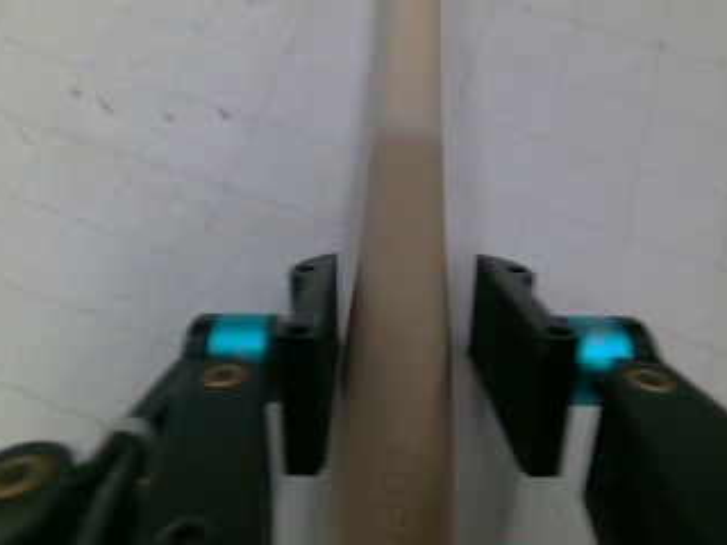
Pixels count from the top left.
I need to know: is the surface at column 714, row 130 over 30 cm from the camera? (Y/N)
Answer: N
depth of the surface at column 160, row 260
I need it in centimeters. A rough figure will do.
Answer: Close to 11 cm.
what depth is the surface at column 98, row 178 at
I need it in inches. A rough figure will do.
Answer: The depth is 5 in.
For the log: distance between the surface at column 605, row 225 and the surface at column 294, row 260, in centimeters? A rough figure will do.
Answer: 8 cm or so.
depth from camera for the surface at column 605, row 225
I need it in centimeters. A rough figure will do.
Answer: I'd say 12 cm.
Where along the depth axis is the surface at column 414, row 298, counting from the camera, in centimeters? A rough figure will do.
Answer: Its depth is about 9 cm.
